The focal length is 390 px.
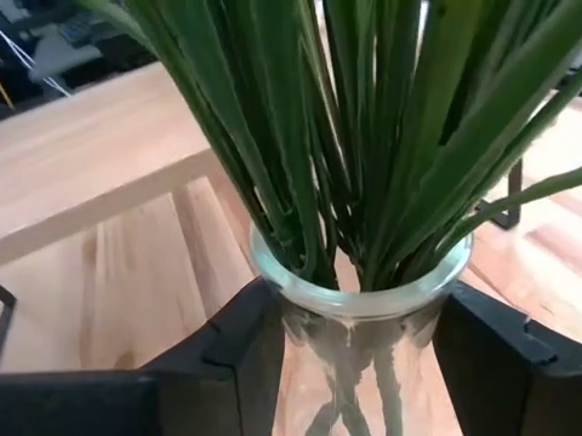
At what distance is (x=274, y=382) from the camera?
0.283 feet

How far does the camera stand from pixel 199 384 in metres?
0.05

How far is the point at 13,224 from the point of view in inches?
6.54

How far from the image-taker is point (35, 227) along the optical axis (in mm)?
163

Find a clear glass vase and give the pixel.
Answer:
[361,317]

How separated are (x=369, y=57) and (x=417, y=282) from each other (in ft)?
0.14

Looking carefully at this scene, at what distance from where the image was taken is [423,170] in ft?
0.20

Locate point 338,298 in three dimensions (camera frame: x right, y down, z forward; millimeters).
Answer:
(9, 15, 73)

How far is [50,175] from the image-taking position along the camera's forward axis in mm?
198

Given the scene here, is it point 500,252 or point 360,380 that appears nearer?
point 360,380

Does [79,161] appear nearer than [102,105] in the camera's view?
Yes

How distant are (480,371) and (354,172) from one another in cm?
4.5

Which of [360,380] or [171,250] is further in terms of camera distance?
[171,250]

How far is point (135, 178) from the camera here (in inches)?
6.60

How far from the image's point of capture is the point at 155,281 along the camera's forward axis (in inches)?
13.83

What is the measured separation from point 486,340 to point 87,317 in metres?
0.35

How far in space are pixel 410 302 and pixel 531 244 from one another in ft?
0.76

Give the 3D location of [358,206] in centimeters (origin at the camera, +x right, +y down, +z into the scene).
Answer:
(1.3, -0.2, 7.6)
